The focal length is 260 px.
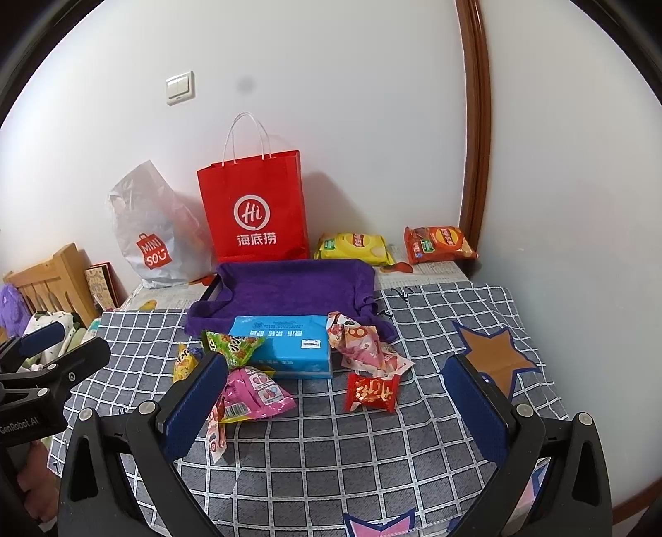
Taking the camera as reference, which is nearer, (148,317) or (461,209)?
(148,317)

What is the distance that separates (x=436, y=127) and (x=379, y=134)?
16.4 cm

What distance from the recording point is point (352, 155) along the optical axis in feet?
1.958

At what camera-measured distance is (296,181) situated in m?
0.489

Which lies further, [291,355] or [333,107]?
[333,107]

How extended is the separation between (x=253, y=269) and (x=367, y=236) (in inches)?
11.74

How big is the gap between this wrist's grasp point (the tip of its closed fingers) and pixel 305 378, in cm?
24.8

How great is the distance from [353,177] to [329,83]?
0.864 ft

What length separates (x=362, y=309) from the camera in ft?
1.412

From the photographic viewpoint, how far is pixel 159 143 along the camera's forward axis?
512 millimetres

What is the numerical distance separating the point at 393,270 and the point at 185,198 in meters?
0.604

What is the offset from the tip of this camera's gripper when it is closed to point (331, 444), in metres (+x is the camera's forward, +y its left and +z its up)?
(0.132, 0.007, -0.160)

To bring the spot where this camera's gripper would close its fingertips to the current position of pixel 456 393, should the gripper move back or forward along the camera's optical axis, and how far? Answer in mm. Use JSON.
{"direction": "back", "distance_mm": 41}

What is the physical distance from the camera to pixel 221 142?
0.544 metres

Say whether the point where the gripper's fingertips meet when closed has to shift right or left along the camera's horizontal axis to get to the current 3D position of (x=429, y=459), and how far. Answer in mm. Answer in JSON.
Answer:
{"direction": "right", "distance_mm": 111}

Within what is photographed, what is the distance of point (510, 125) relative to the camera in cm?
42.1

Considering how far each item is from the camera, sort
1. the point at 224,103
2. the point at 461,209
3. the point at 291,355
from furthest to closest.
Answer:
the point at 461,209 > the point at 224,103 > the point at 291,355

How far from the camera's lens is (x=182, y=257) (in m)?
0.533

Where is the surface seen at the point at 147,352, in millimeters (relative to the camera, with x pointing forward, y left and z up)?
(379, 361, -136)

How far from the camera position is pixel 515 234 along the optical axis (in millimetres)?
502

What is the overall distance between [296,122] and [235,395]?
59.8 cm

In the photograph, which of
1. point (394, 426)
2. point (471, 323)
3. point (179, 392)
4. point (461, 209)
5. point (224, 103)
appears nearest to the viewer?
point (179, 392)

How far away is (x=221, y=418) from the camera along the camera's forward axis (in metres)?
0.262

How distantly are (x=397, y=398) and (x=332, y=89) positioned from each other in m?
0.665

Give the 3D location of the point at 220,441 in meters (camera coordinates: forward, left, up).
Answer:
(0.232, 0.135, -0.187)

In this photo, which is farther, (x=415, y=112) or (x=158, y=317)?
(x=415, y=112)

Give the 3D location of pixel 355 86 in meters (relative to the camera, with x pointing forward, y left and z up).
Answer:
(0.495, -0.048, 0.484)
